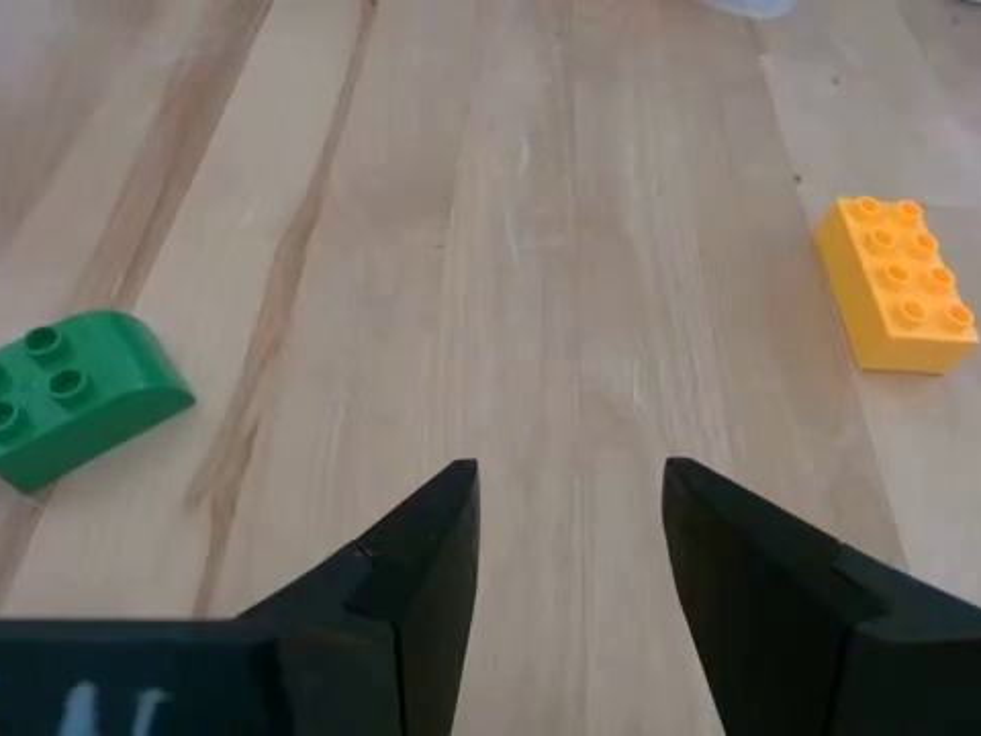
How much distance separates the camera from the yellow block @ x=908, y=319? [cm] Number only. 19.6
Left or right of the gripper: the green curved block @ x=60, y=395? left
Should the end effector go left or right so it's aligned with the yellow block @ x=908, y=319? right
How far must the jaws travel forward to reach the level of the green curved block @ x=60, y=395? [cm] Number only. 4.5
